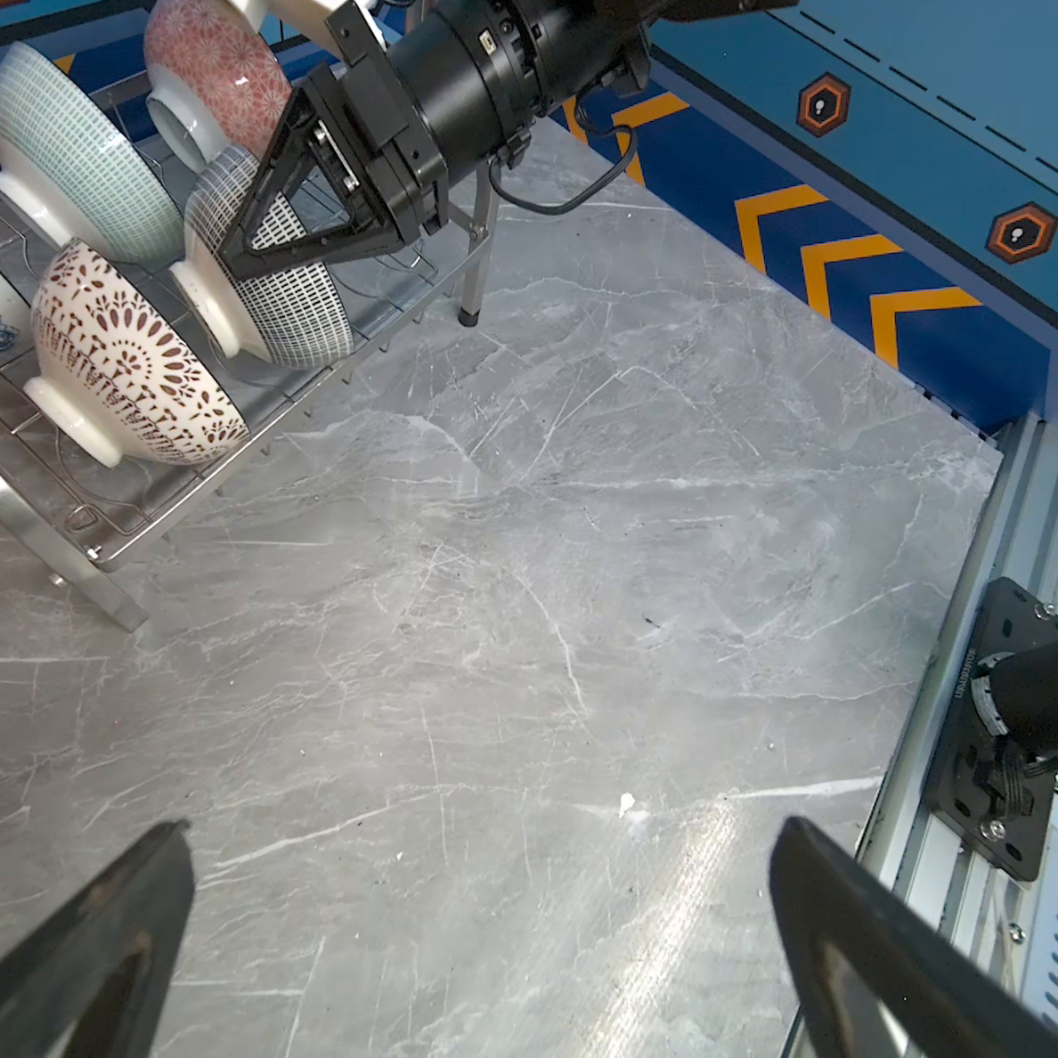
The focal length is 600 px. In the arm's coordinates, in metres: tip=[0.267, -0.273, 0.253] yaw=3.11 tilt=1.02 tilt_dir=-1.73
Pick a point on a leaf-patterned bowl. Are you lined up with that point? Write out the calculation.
Leaf-patterned bowl: pixel (132, 359)
Where the gripper would land if lowered vertically: (389, 882)
Offset right in the image ≈ -0.133 m
Offset up in the image ≈ 0.179 m
Image right, in the arm's axes = (cos(yaw), sin(yaw)) = (cos(3.11), sin(3.11)) = (-1.000, 0.032)
Image up, in the arm's axes = (-sin(yaw), cos(yaw)) = (-0.032, -1.000)
Move = offset right · image right + offset up · image up = -0.133 · (-1.000, 0.032) + 0.179 · (-0.032, -1.000) = (0.127, -0.183) m
Target = tip + move = (0.267, -0.273) + (0.127, -0.183) = (0.394, -0.456) m
Distance to move = √(0.127² + (-0.183)²) = 0.223 m
Lined up (within 0.02 m)? 0.223 ≥ 0.02, so no
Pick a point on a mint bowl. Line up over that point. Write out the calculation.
Mint bowl: pixel (74, 158)
Where the gripper would land if lowered vertically: (389, 882)
Offset right in the image ≈ -0.191 m
Offset up in the image ≈ 0.294 m
Image right, in the arm's axes = (cos(yaw), sin(yaw)) = (cos(3.11), sin(3.11)) = (-1.000, 0.032)
Image up, in the arm's axes = (-sin(yaw), cos(yaw)) = (-0.032, -1.000)
Move = offset right · image right + offset up · image up = -0.191 · (-1.000, 0.032) + 0.294 · (-0.032, -1.000) = (0.182, -0.300) m
Target = tip + move = (0.267, -0.273) + (0.182, -0.300) = (0.449, -0.573) m
Distance to move = √(0.182² + (-0.300)²) = 0.351 m
Already lined up (within 0.02 m)? 0.351 ≥ 0.02, so no
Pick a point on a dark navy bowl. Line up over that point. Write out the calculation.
Dark navy bowl: pixel (289, 314)
Where the gripper would land if lowered vertically: (389, 882)
Offset right in the image ≈ -0.076 m
Offset up in the image ≈ 0.226 m
Image right, in the arm's axes = (cos(yaw), sin(yaw)) = (cos(3.11), sin(3.11)) = (-1.000, 0.032)
Image up, in the arm's axes = (-sin(yaw), cos(yaw)) = (-0.032, -1.000)
Move = offset right · image right + offset up · image up = -0.076 · (-1.000, 0.032) + 0.226 · (-0.032, -1.000) = (0.069, -0.228) m
Target = tip + move = (0.267, -0.273) + (0.069, -0.228) = (0.336, -0.501) m
Distance to move = √(0.069² + (-0.228)²) = 0.238 m
Already lined up (within 0.02 m)? 0.238 ≥ 0.02, so no
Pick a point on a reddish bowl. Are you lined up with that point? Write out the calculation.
Reddish bowl: pixel (213, 72)
Where the gripper would land if lowered vertically: (389, 882)
Offset right in the image ≈ -0.138 m
Offset up in the image ≈ 0.364 m
Image right, in the arm's axes = (cos(yaw), sin(yaw)) = (cos(3.11), sin(3.11)) = (-1.000, 0.032)
Image up, in the arm's axes = (-sin(yaw), cos(yaw)) = (-0.032, -1.000)
Move = offset right · image right + offset up · image up = -0.138 · (-1.000, 0.032) + 0.364 · (-0.032, -1.000) = (0.126, -0.368) m
Target = tip + move = (0.267, -0.273) + (0.126, -0.368) = (0.393, -0.641) m
Distance to move = √(0.126² + (-0.368)²) = 0.389 m
Lined up (within 0.02 m)? 0.389 ≥ 0.02, so no
